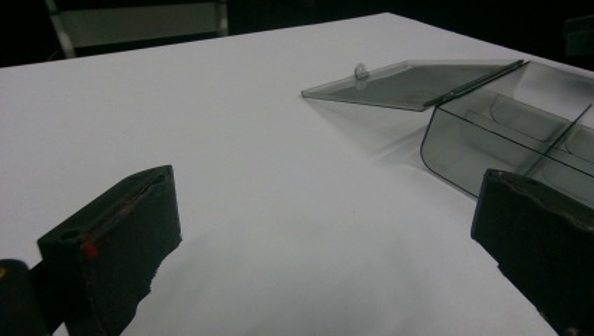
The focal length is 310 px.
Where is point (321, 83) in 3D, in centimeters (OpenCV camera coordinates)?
(2.5, -8.7, 31.1)

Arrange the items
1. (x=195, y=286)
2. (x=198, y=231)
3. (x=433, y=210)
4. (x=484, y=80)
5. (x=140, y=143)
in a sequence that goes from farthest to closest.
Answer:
(x=484, y=80) → (x=140, y=143) → (x=433, y=210) → (x=198, y=231) → (x=195, y=286)

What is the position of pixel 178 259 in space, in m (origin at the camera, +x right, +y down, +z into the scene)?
(-0.056, 0.043, 0.143)

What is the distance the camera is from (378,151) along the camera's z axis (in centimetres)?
22.5

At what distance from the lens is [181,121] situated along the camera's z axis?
236mm

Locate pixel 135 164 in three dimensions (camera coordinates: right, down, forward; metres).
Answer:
(-0.103, -0.002, 0.193)

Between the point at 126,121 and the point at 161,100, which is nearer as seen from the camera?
the point at 126,121

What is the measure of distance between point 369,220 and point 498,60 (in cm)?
38.8

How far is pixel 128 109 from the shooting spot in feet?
0.799

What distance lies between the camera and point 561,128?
277 millimetres

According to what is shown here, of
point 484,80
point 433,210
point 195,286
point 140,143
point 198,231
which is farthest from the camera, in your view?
point 484,80

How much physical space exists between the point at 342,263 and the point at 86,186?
0.496ft

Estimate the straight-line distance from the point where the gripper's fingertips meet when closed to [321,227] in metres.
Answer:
0.057

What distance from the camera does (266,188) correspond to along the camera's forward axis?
186 mm

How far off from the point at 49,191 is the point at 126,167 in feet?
0.133

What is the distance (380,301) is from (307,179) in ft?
0.279

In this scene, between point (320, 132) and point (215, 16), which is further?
point (215, 16)

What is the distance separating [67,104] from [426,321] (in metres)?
0.289

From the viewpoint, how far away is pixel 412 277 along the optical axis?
0.145m

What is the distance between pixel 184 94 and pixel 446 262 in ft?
0.787

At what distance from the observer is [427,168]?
0.700 feet

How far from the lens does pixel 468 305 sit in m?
0.136

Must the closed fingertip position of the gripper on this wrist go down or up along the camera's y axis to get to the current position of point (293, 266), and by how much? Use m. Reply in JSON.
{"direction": "down", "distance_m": 0.040}

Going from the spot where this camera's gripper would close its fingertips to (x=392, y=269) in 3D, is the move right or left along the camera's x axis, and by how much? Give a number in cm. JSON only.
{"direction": "right", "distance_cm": 3.7}

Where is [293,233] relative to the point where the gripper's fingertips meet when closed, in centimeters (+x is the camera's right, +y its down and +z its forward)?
(-1.2, 2.7, 4.7)

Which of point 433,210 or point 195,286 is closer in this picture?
point 195,286

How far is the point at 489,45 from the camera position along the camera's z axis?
48.2 centimetres
